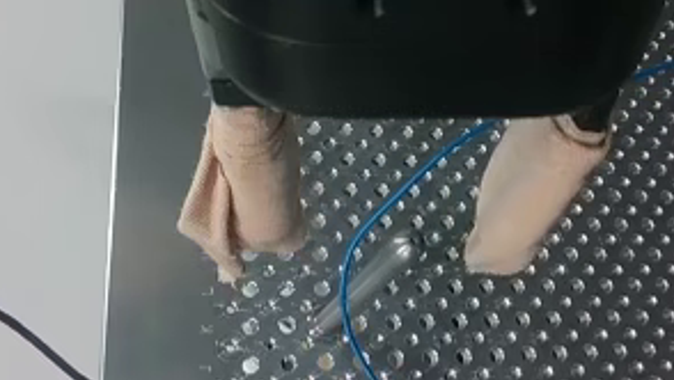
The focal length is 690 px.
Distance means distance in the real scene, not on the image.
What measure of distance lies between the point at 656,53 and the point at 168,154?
14.30 inches

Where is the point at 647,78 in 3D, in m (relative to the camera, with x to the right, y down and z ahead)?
(0.226, -0.081, 0.503)

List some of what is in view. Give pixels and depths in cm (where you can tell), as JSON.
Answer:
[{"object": "blue cable", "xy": [411, 186]}, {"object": "post", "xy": [377, 275], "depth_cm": 26.4}]

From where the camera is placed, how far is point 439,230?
0.418m

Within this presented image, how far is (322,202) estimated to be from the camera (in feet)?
1.339

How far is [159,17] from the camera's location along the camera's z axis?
43.5 cm

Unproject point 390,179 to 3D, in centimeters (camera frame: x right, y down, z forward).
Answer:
(3.3, -0.6, 42.4)

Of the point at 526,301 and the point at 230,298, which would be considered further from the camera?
the point at 526,301

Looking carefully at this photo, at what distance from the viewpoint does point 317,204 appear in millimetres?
407

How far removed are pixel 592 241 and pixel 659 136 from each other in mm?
107

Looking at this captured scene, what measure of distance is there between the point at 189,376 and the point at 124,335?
0.127 feet

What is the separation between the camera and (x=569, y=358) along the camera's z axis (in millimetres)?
406

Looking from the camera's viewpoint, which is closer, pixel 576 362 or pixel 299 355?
pixel 299 355

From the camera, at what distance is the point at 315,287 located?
0.389 meters

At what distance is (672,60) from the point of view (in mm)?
516

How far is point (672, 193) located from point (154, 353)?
348 millimetres

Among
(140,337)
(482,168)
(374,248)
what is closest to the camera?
(140,337)

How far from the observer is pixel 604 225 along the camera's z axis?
17.54 inches
